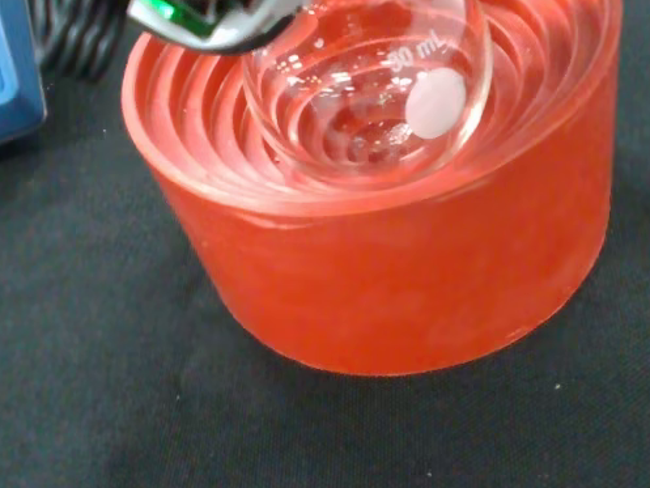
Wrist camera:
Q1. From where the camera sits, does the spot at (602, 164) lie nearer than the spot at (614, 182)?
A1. yes

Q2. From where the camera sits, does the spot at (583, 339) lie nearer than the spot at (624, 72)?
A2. yes

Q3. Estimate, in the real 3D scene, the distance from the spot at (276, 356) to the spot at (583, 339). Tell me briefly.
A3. I'd say 2.4 inches.

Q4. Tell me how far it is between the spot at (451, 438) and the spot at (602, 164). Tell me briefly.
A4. My estimate is 2.3 inches.

